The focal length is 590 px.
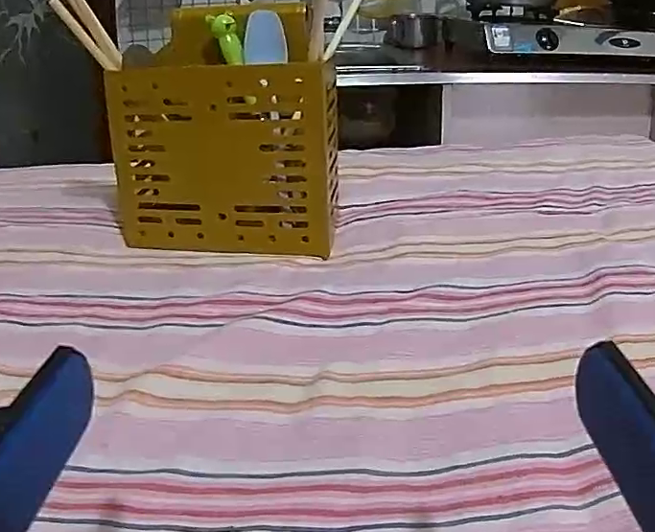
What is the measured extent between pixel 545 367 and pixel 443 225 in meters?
0.173

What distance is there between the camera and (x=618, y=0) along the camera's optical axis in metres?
1.317

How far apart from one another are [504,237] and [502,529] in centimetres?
24.8

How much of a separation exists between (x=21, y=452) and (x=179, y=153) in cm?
32.3

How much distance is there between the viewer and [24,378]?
27.1 cm

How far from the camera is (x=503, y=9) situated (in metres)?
1.231

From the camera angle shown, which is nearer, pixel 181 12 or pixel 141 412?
pixel 141 412

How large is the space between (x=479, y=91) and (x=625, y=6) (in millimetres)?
575

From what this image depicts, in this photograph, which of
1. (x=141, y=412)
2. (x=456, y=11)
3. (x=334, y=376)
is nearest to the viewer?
(x=141, y=412)

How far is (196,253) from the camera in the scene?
40.3cm

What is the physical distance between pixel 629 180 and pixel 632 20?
113.0 cm

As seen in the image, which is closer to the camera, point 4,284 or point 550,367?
point 550,367

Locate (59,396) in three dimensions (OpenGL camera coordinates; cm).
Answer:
(-4.7, -2.5, -9.7)

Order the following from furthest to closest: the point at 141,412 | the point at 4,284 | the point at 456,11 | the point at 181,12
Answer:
1. the point at 456,11
2. the point at 181,12
3. the point at 4,284
4. the point at 141,412

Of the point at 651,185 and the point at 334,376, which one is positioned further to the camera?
the point at 651,185

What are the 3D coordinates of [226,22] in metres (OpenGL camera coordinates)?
(-0.074, 0.174, -0.395)

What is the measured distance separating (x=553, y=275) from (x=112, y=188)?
1.258 ft

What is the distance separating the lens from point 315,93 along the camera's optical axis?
35.6 cm

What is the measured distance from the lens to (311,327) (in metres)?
0.313

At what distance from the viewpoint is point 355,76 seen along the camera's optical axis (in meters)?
1.103

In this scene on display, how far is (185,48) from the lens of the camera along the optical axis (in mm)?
422

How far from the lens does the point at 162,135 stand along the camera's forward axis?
1.241 feet

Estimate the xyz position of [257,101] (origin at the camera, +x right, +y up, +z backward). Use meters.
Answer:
(-0.044, 0.103, -0.361)
